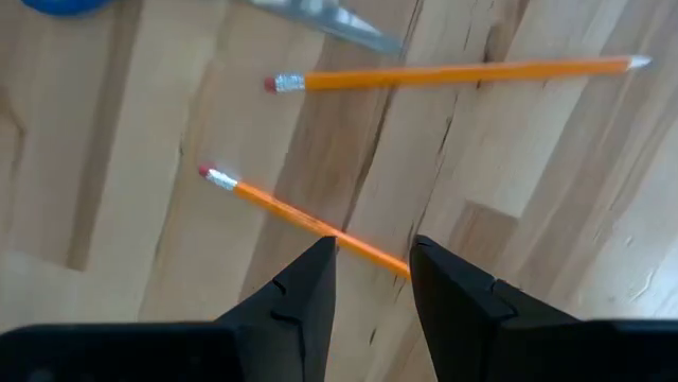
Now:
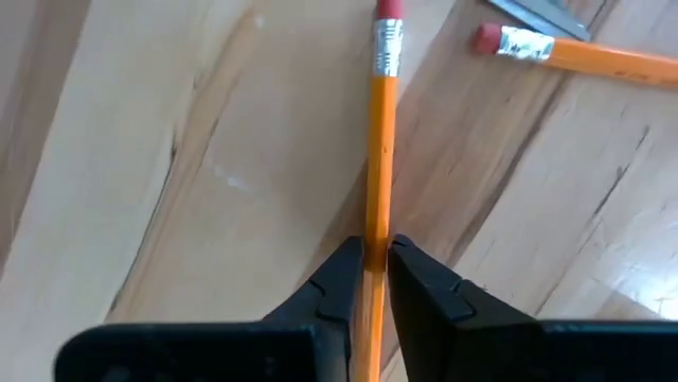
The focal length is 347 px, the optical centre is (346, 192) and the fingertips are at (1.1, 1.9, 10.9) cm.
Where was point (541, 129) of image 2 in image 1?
[392, 102]
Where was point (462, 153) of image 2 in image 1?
[346, 123]
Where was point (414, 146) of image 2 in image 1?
[315, 133]
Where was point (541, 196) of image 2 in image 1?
[403, 143]
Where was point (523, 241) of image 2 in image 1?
[399, 174]
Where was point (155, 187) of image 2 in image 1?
[172, 169]
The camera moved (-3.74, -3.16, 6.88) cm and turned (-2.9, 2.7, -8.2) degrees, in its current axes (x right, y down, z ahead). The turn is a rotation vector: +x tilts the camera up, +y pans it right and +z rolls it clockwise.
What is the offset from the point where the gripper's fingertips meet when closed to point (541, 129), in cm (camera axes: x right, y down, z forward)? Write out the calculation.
Same point in image 1: (392, 102)
Lens distortion: small
With the camera's turn undone = (392, 102) rotated by (2.9, -2.7, 8.2) degrees = (390, 90)
Shift in x = 390 - 541 = -151 px
Pixels from centre = 390 - 346 = 44 px
Depth = (focal length × move right - pixels from centre × move ahead) / shift = (347 × (-3.74) - 44 × 6.88) / (-151) = (-1297.78 - 302.72) / (-151) = -1600.5 / (-151) = 10.6 cm
Right of the camera = (x - centre x) × depth / focal length = (541 - 346) × 10.6 / 347 = 6.0 cm
Down from the camera = (y - centre y) × depth / focal length = (129 - 192) × 10.6 / 347 = -1.9 cm
Offset = (right, down, depth) - fingertips = (6.0, -1.9, 10.6) - (1.1, 1.9, 10.9) = (4.9, -3.8, -0.3) cm
If I closed now, would that point be between the fingertips? no
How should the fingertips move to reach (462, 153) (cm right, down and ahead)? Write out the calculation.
Same point in image 1: (346, 123)
Lens distortion: small
With the camera's turn undone = (346, 123) rotated by (2.9, -2.7, 8.2) degrees = (341, 104)
Shift in x = 341 - 462 = -121 px
Pixels from centre = 341 - 346 = -5 px
Depth = (focal length × move right - pixels from centre × move ahead) / shift = (347 × (-3.74) - (-5) × 6.88) / (-121) = (-1297.78 - (-34.4)) / (-121) = -1263.38 / (-121) = 10.4 cm
Right of the camera = (x - centre x) × depth / focal length = (462 - 346) × 10.4 / 347 = 3.5 cm
Down from the camera = (y - centre y) × depth / focal length = (153 - 192) × 10.4 / 347 = -1.2 cm
Offset = (right, down, depth) - fingertips = (3.5, -1.2, 10.4) - (1.1, 1.9, 10.9) = (2.4, -3.1, -0.5) cm
If I closed now, would that point be between the fingertips? no
